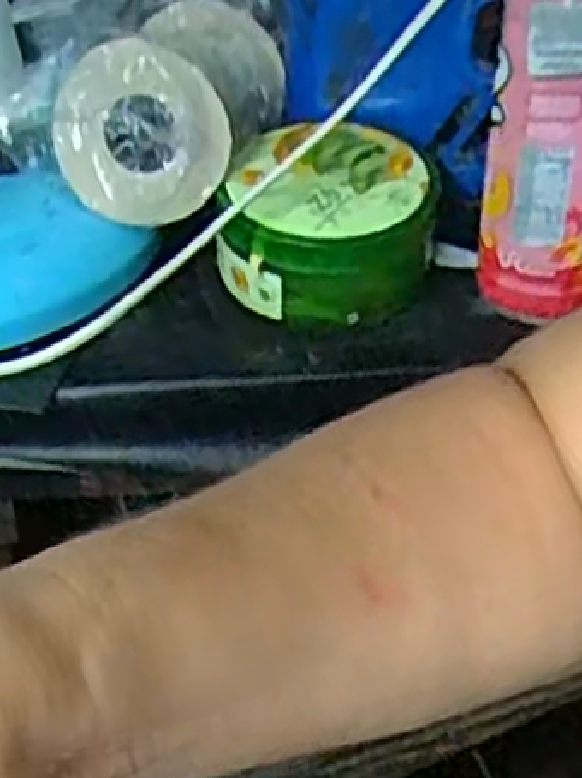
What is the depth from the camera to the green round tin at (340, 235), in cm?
57.8
